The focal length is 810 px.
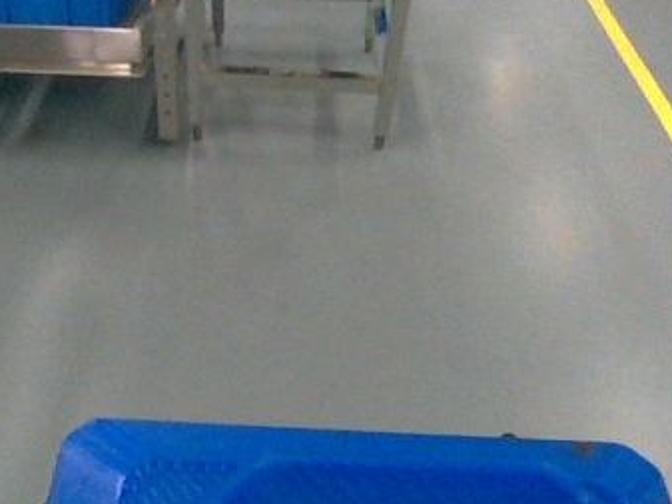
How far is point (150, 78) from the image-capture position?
2.32 metres

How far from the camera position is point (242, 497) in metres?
0.07

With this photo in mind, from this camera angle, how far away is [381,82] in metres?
1.98

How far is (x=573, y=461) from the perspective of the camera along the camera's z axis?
7.1cm

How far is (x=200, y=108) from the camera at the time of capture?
6.645ft

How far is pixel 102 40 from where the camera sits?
1.71m

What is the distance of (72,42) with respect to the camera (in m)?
1.71

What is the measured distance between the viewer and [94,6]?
1.69 m

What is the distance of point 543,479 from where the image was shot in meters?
0.07
